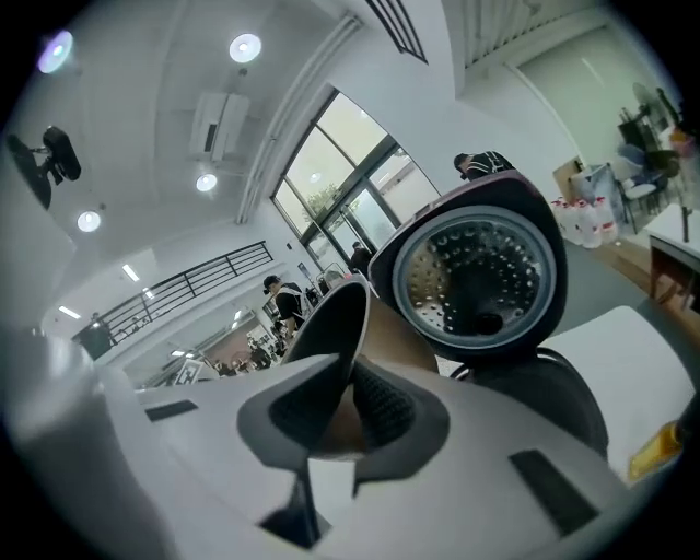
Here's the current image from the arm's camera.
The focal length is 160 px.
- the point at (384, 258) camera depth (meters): 0.24
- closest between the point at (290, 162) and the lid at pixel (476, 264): lid at pixel (476, 264)
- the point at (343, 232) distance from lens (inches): 153
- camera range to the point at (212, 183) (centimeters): 300
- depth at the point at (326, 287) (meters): 4.06
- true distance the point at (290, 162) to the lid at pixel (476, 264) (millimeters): 4971
